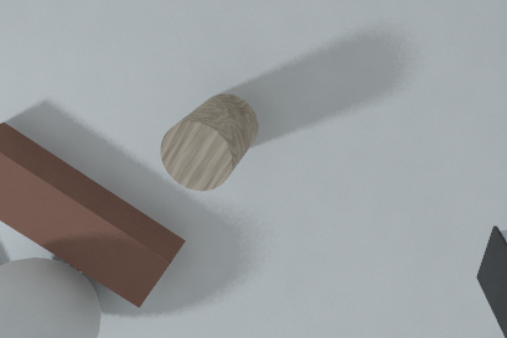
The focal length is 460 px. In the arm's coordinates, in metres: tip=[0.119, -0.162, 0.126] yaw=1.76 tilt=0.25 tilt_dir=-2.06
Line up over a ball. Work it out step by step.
Ball: pixel (34, 326)
Where the gripper would land: (296, 132)
Offset right in the image ≈ -0.093 m
Offset up in the image ≈ -0.070 m
Image right, in the arm's axes = (cos(yaw), sin(yaw)) = (cos(1.76), sin(1.76)) = (-0.188, 0.982)
Image up, in the arm's axes = (-sin(yaw), cos(yaw)) = (-0.982, -0.188)
Move = offset right * image right + offset up * image up = -0.093 * (-0.188, 0.982) + (-0.070) * (-0.982, -0.188) = (0.086, -0.078) m
New position = tip + move = (0.119, -0.162) + (0.086, -0.078) = (0.205, -0.240) m
Length of the move = sqrt(0.086^2 + (-0.078)^2) = 0.116 m
Lined up already (within 0.02 m)? 0.116 >= 0.02, so no
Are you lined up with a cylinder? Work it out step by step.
Cylinder: pixel (210, 143)
Where the gripper would land: (296, 132)
Offset right in the image ≈ -0.021 m
Offset up in the image ≈ 0.007 m (as if seen from straight overhead; perspective puts the point's pixel below the landing spot)
Image right, in the arm's axes = (cos(yaw), sin(yaw)) = (cos(1.76), sin(1.76)) = (-0.188, 0.982)
Image up, in the arm's axes = (-sin(yaw), cos(yaw)) = (-0.982, -0.188)
Move = offset right * image right + offset up * image up = -0.021 * (-0.188, 0.982) + 0.007 * (-0.982, -0.188) = (-0.003, -0.022) m
New position = tip + move = (0.119, -0.162) + (-0.003, -0.022) = (0.116, -0.184) m
Length of the move = sqrt((-0.003)^2 + (-0.022)^2) = 0.022 m
Lined up (within 0.02 m)? 0.022 >= 0.02, so no
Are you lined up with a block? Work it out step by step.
Block: pixel (72, 214)
Where the gripper would land: (296, 132)
Offset right in the image ≈ -0.087 m
Offset up in the image ≈ -0.036 m
Image right, in the arm's axes = (cos(yaw), sin(yaw)) = (cos(1.76), sin(1.76)) = (-0.188, 0.982)
Image up, in the arm's axes = (-sin(yaw), cos(yaw)) = (-0.982, -0.188)
Move = offset right * image right + offset up * image up = -0.087 * (-0.188, 0.982) + (-0.036) * (-0.982, -0.188) = (0.052, -0.079) m
New position = tip + move = (0.119, -0.162) + (0.052, -0.079) = (0.171, -0.241) m
Length of the move = sqrt(0.052^2 + (-0.079)^2) = 0.095 m
Lined up (within 0.02 m)? 0.095 >= 0.02, so no
